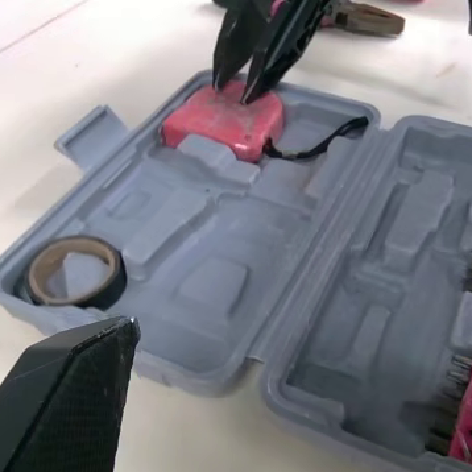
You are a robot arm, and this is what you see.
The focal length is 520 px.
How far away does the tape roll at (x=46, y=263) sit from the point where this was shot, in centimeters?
around 23.7cm

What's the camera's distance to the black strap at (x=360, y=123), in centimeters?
around 29.3cm

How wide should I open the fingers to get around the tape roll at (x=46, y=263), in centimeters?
around 4.5cm

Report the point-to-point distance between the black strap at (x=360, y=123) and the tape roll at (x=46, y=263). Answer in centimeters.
around 18.3cm

